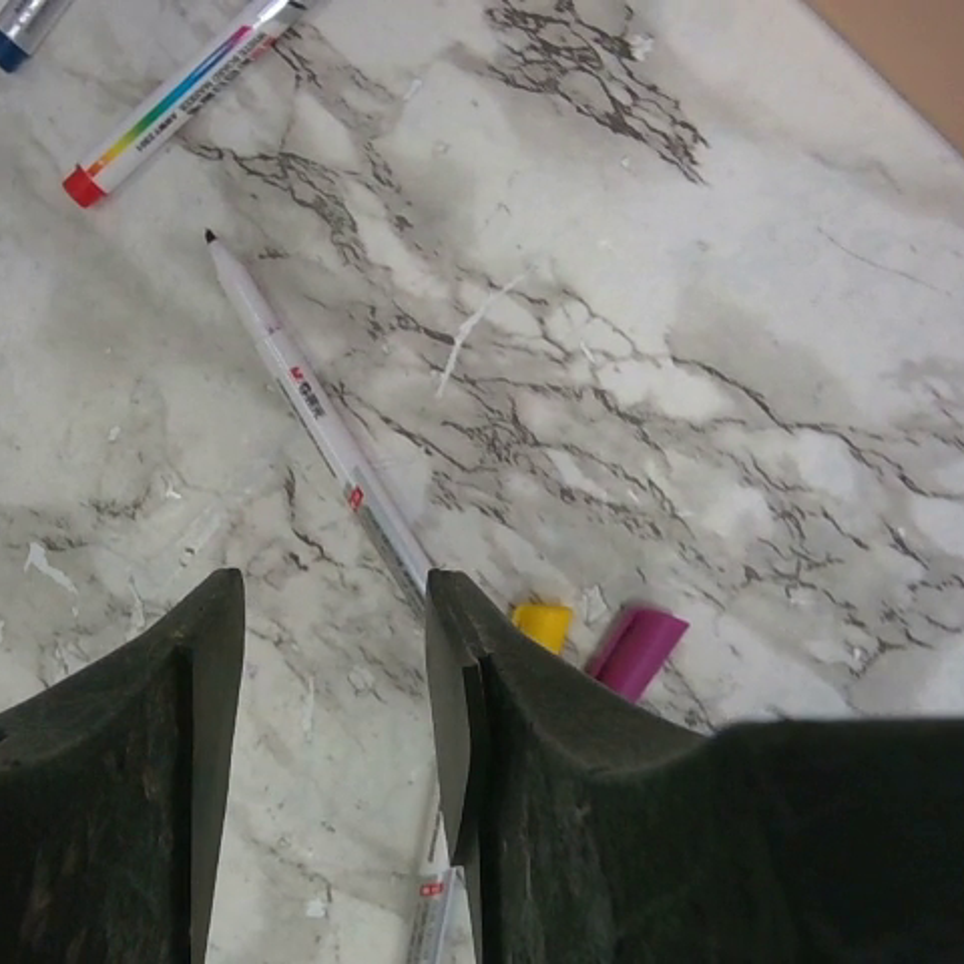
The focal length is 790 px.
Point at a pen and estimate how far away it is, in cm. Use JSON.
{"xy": [147, 129], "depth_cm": 20.4}
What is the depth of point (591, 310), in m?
0.210
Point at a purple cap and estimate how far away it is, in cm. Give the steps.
Pixel: (641, 641)
Endpoints: (612, 631), (662, 665)
Apparent size = sqrt((662 - 612)^2 + (665 - 631)^2) = 60 px
Physical size ≈ 1.5 cm
Distance from the camera = focal length * physical size / apparent size = 790 * 1.5 / 60 = 19.8 cm
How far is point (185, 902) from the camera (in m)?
0.089
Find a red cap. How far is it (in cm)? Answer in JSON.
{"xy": [79, 185], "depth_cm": 20.7}
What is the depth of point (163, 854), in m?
0.080
